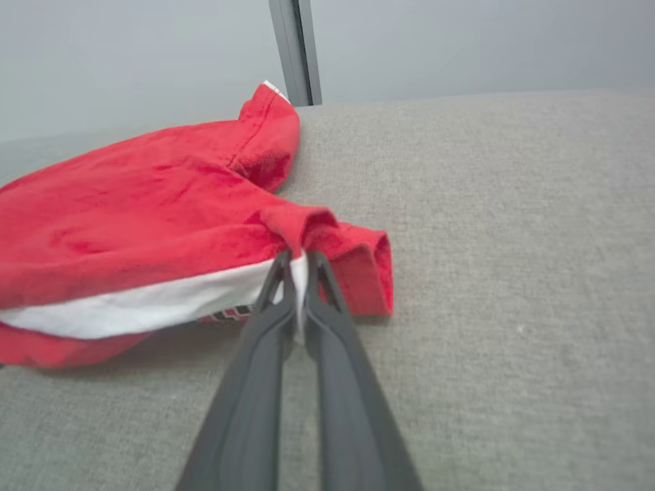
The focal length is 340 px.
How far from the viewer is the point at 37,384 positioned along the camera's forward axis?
141mm

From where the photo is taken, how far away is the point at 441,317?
0.467 ft

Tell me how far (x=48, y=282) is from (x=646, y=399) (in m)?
0.219

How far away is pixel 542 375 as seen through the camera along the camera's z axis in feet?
0.405

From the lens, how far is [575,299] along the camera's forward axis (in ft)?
0.467

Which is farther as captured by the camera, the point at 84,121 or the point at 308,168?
the point at 84,121

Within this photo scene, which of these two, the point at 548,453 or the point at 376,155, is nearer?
the point at 548,453

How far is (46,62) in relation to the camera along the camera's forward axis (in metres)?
0.613

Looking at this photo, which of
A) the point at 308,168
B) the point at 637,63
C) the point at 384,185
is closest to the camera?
the point at 384,185

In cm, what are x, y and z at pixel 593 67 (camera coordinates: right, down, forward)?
(40.1, -26.8, 50.8)

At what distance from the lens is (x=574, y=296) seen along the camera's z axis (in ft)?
0.470

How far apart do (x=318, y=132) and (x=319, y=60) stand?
362 millimetres

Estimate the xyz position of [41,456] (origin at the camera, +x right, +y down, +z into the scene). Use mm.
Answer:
(-114, 85, 121)

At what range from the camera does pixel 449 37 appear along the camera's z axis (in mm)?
514

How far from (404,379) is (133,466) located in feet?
0.346

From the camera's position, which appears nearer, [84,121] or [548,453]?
[548,453]

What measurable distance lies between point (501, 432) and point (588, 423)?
2.8 cm

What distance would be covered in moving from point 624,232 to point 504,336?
90 mm

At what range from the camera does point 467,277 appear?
6.11 inches

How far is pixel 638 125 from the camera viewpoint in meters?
0.237

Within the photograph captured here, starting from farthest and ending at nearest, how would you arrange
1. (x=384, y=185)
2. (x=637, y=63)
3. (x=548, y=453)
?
(x=637, y=63), (x=384, y=185), (x=548, y=453)

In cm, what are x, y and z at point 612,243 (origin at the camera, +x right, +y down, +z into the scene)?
(13.3, -0.1, 16.1)

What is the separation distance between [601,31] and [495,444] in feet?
2.030
